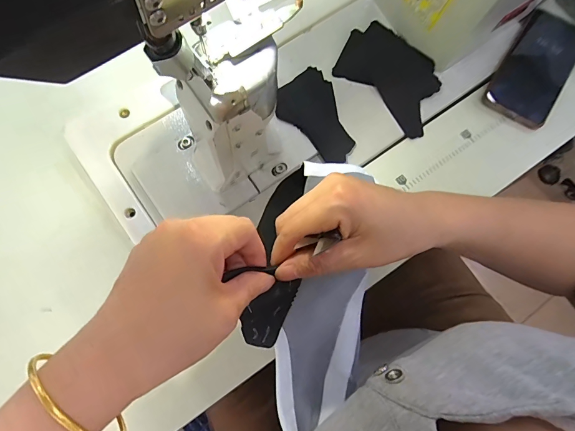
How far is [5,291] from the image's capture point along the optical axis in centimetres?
38.6

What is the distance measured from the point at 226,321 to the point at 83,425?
0.257 feet

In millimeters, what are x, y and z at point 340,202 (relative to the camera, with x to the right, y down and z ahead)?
(34, -8, 235)

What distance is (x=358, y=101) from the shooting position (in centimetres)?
42.7

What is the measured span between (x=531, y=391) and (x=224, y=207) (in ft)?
0.986

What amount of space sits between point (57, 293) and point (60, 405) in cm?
26.7

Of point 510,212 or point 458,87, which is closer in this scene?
point 510,212

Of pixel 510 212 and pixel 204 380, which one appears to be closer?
pixel 510 212

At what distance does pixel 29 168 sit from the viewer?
0.431 metres

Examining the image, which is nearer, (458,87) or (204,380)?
(204,380)

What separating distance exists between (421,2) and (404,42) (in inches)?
2.20

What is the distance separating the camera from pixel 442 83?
0.434 metres

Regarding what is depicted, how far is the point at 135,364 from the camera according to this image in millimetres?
172

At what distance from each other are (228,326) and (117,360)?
5.8 centimetres

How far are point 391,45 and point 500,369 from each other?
370 mm

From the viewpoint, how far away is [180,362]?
0.187m

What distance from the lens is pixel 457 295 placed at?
0.498m

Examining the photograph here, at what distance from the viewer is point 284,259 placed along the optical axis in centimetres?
25.8

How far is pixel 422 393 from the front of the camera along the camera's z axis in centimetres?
21.6

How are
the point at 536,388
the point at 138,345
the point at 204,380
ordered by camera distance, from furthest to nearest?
the point at 204,380
the point at 536,388
the point at 138,345

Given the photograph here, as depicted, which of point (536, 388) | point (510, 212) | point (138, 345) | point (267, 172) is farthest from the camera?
point (267, 172)

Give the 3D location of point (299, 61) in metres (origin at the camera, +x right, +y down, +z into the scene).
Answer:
(0.015, -0.186, 0.432)

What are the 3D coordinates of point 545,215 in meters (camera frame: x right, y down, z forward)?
(0.203, 0.000, 0.284)
